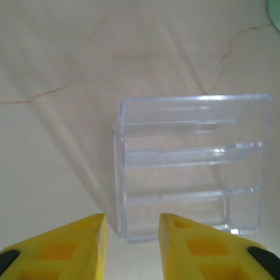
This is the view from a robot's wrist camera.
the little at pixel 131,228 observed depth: 206 mm
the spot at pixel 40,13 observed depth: 193 mm
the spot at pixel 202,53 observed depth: 216 mm
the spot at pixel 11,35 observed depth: 189 mm
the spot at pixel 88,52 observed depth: 199 mm
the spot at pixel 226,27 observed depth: 219 mm
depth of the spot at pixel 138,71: 206 mm
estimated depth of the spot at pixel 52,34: 194 mm
